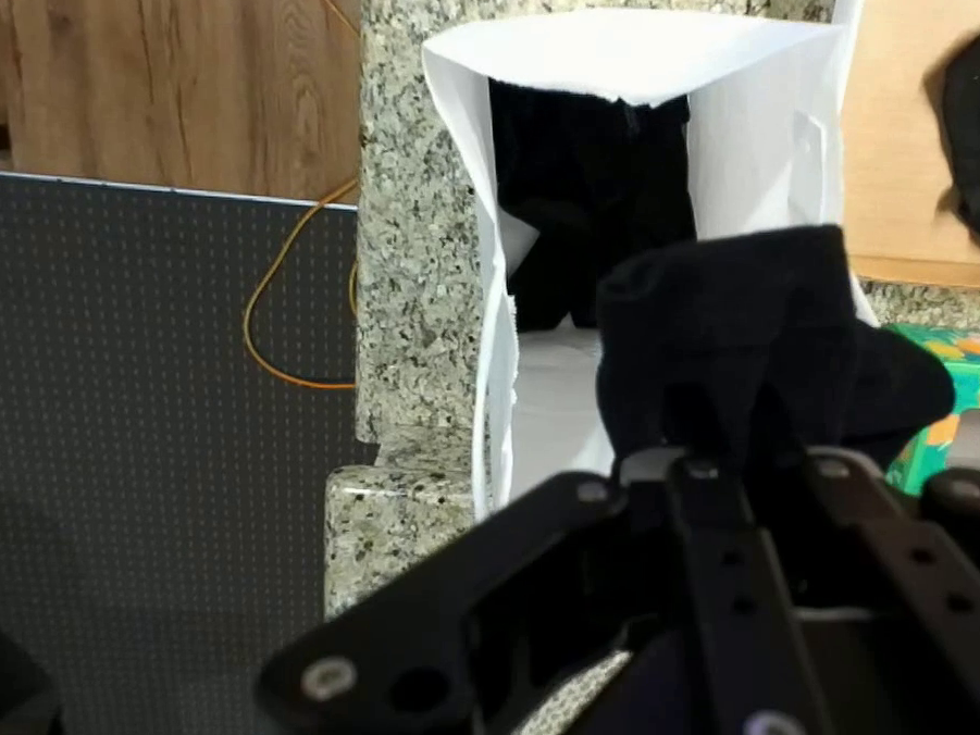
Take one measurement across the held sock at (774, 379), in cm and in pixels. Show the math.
Actual size ≈ 4.1 cm
Edges: (763, 231), (781, 464)
Size in the image = √((781 - 763)² + (464 - 231)²) = 234 px
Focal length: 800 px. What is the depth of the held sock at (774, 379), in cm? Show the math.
Depth = focal length × actual size / size in the image = 800 × 4.1 / 234 = 14.0 cm
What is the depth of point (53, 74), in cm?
131.4
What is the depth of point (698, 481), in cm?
12.4
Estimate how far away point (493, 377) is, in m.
0.336
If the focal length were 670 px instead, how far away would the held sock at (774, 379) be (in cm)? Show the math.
Depth = focal length × actual size / size in the image = 670 × 4.1 / 234 = 11.7 cm
